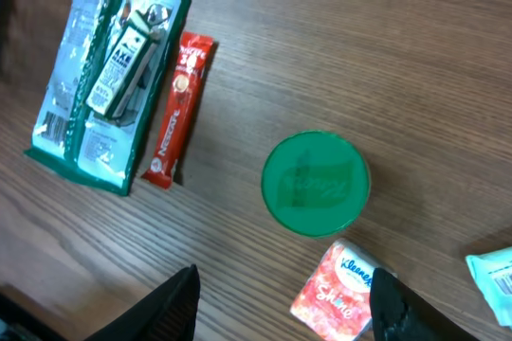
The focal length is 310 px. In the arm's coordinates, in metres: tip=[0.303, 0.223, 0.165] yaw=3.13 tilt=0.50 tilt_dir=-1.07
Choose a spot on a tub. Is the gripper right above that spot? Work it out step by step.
Tub: pixel (316, 183)
Where the gripper would land: (325, 229)
Gap right in the picture ≈ -0.005 m
Gap up in the picture ≈ 0.027 m
Picture right, in the arm's axes = (cos(yaw), sin(yaw)) = (cos(3.13), sin(3.13)) = (-1.000, 0.012)
Picture up, in the arm's axes = (-sin(yaw), cos(yaw)) = (-0.012, -1.000)
Move = gap right · picture right + gap up · picture up = -0.005 · (-1.000, 0.012) + 0.027 · (-0.012, -1.000) = (0.005, -0.027) m
Goal = tip + move = (0.303, 0.223) + (0.005, -0.027) = (0.308, 0.196) m
Distance to move = √(0.005² + (-0.027)²) = 0.027 m
Lined up (within 0.02 m)? 0.027 ≥ 0.02, so no
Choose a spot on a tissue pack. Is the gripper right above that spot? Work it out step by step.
Tissue pack: pixel (333, 289)
Where the gripper would land: (325, 229)
Gap right in the picture ≈ -0.001 m
Gap up in the picture ≈ -0.058 m
Picture right, in the arm's axes = (cos(yaw), sin(yaw)) = (cos(3.13), sin(3.13)) = (-1.000, 0.012)
Picture up, in the arm's axes = (-sin(yaw), cos(yaw)) = (-0.012, -1.000)
Move = gap right · picture right + gap up · picture up = -0.001 · (-1.000, 0.012) + (-0.058) · (-0.012, -1.000) = (0.002, 0.058) m
Goal = tip + move = (0.303, 0.223) + (0.002, 0.058) = (0.305, 0.281) m
Distance to move = √(0.002² + 0.058²) = 0.058 m
Lined up (within 0.02 m)? 0.058 ≥ 0.02, so no
